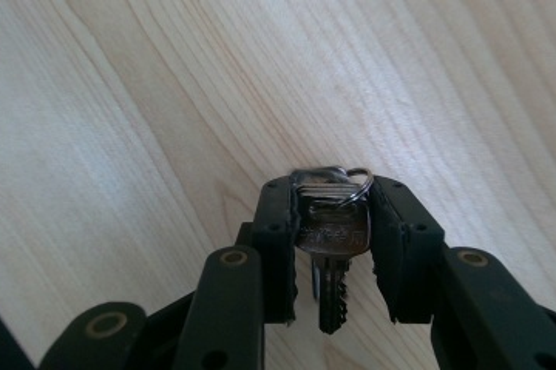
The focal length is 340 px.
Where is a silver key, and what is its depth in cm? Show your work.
Location: (334, 222)
Endpoints: (305, 251), (366, 249)
Size in the image = sqrt((366 - 305)**2 + (251 - 249)**2) = 61 px
Actual size ~ 1.8 cm
Distance from the camera = focal length * actual size / size in the image = 340 * 1.8 / 61 = 10.0 cm
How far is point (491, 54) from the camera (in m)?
0.12
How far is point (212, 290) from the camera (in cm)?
6.1
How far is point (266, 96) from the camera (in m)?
0.12
